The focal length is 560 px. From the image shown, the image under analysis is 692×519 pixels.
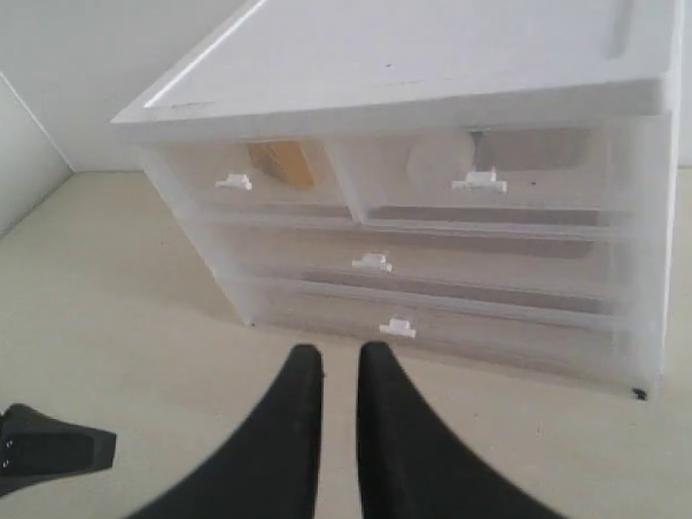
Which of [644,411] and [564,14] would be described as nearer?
[564,14]

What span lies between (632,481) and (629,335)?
3.38 inches

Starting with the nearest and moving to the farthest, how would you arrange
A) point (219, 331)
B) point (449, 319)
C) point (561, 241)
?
point (561, 241) < point (449, 319) < point (219, 331)

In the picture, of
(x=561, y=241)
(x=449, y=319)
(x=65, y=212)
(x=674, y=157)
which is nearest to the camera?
(x=674, y=157)

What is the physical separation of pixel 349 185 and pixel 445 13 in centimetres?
13.3

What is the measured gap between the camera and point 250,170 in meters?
0.393

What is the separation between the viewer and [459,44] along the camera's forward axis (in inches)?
12.90

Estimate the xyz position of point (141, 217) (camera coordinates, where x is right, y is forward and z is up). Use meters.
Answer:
(-0.294, 0.813, 0.061)

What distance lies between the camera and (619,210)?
0.974 ft

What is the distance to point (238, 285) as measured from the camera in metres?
0.520

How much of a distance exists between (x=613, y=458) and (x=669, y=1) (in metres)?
0.265

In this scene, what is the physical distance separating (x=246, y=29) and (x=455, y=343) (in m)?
0.323

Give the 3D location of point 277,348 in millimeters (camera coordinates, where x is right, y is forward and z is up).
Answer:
(-64, 528, -82)

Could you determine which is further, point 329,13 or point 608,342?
point 329,13

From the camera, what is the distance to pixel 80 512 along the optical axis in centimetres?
46.6

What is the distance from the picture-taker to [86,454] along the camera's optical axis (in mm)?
395

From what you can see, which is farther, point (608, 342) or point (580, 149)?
point (608, 342)

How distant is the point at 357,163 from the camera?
1.129 feet

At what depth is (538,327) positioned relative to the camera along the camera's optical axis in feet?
1.280

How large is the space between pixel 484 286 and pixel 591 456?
0.123m

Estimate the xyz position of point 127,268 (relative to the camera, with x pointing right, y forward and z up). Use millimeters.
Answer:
(-277, 721, -11)

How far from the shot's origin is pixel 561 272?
1.127ft

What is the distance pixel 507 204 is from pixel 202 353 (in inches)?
13.85
